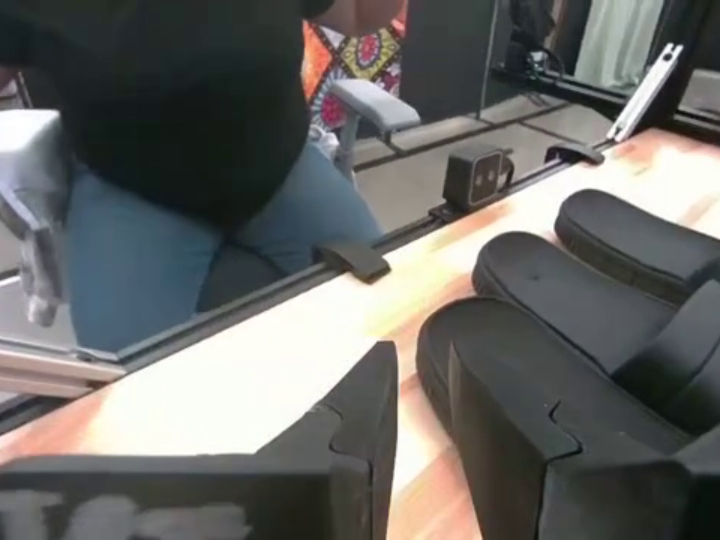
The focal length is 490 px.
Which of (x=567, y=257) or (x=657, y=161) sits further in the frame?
(x=657, y=161)

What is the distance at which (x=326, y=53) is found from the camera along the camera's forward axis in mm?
2109

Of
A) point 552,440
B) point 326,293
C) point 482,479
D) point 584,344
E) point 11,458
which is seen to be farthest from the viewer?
point 326,293

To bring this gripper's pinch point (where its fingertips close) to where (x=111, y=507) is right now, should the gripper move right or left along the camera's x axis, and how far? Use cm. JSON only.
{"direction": "left", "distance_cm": 3.2}

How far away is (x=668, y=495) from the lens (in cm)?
3.8

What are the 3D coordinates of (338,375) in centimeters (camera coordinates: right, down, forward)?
(-1.2, 5.8, 26.7)

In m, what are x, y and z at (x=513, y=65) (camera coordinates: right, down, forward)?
(0.258, -0.343, 0.803)

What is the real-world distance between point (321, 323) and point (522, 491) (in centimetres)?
24.0

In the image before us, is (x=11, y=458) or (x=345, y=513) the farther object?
(x=11, y=458)

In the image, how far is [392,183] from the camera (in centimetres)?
216.8

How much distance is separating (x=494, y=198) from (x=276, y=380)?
279 millimetres

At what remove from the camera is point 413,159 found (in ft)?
7.894

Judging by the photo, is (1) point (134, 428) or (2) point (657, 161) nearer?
(1) point (134, 428)

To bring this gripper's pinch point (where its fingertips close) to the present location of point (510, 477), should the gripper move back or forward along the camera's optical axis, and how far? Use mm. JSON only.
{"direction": "back", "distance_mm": 39}

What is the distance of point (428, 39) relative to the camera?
7.943ft

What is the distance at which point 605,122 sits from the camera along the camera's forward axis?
67.8 centimetres

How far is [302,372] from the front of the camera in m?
0.267

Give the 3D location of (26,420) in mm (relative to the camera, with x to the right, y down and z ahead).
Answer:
(-159, 72, 234)

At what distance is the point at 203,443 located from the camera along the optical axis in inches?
9.00

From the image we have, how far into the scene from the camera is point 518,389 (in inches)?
3.05

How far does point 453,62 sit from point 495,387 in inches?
111.32

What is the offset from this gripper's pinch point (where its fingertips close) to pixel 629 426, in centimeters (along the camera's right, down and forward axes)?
(11.3, 5.5, 11.5)

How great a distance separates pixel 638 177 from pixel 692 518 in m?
0.577

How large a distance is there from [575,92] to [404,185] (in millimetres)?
1419

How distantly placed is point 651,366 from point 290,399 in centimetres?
18.2

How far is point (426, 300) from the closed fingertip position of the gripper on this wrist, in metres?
0.218

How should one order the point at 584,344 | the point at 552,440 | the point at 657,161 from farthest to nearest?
the point at 657,161
the point at 584,344
the point at 552,440
